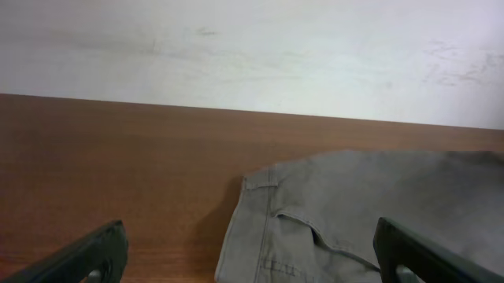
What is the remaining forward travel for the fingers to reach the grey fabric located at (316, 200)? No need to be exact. ~230 millimetres
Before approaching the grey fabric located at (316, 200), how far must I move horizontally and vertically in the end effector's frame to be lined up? Right: 93 millimetres, down: 171 millimetres
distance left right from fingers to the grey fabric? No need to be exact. Right: 93 millimetres
